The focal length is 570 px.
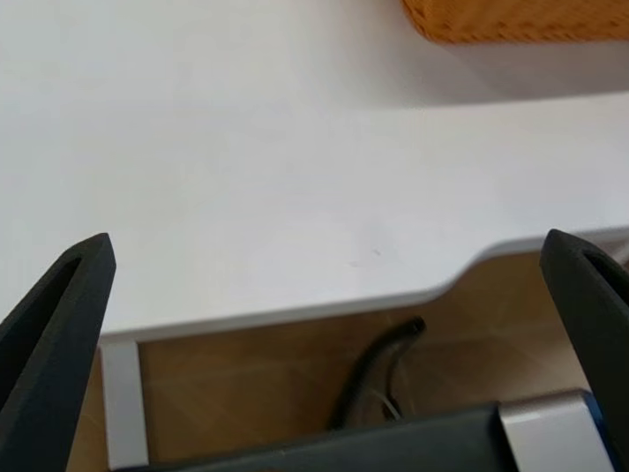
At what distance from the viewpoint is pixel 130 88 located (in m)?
0.372

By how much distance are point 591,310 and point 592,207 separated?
1.007ft

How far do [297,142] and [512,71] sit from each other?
7.13 inches

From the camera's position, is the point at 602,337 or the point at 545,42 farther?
the point at 545,42

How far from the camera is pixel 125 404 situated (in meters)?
0.827

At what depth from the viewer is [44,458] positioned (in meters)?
0.079

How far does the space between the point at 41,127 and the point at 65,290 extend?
0.285 meters

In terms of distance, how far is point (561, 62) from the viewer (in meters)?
0.450

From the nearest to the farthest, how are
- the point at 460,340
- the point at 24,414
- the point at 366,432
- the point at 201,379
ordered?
the point at 24,414
the point at 366,432
the point at 201,379
the point at 460,340

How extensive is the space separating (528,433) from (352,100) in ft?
0.780

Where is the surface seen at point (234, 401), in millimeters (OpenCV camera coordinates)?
(-126, 259, 868)

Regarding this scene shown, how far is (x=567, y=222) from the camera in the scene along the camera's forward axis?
1.224 feet

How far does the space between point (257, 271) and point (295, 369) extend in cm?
62.0

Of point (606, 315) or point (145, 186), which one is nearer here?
point (606, 315)

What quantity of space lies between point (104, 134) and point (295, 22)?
0.547 feet

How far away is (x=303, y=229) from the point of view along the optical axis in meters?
0.339

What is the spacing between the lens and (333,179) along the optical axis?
0.361 metres

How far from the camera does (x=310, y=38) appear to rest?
1.381 feet

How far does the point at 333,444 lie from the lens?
287 mm

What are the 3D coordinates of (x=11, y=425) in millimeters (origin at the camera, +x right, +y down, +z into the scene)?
(-40, 25, 71)

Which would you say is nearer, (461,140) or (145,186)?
(145,186)

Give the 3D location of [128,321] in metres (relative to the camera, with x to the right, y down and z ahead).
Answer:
(-0.098, 0.045, 0.294)

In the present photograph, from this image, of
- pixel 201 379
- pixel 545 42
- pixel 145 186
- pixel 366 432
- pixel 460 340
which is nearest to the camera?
pixel 366 432
